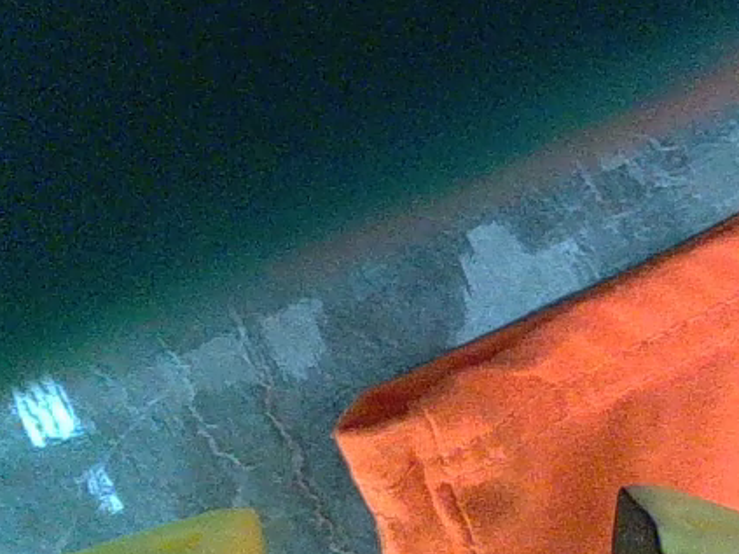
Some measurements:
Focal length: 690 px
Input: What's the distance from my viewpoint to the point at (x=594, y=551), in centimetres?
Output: Roughly 11.1 centimetres from the viewpoint.
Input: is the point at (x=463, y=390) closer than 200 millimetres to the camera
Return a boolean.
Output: True
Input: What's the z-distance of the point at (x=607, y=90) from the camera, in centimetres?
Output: Somewhere near 11.3 centimetres.
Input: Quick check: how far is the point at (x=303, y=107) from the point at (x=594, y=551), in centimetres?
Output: 8.8 centimetres
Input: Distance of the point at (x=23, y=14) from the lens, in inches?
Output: Roughly 4.5 inches from the viewpoint.
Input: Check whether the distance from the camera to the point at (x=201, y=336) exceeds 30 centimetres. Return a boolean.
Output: False
